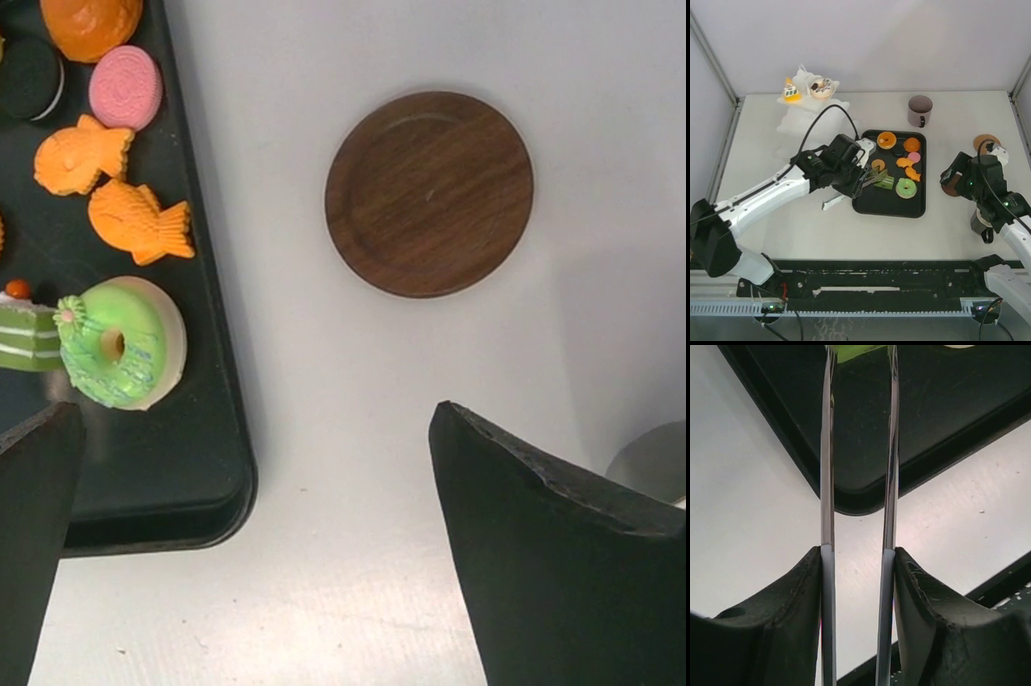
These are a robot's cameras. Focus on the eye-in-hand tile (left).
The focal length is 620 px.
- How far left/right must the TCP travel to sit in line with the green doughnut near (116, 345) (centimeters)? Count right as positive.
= -7.3
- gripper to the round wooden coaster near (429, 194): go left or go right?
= right
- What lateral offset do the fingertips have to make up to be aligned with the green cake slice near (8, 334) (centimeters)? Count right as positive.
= -13.6
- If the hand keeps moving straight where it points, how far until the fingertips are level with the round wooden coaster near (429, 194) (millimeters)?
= 137
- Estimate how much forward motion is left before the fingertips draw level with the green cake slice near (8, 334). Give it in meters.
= 0.133
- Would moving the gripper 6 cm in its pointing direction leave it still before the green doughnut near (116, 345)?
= yes
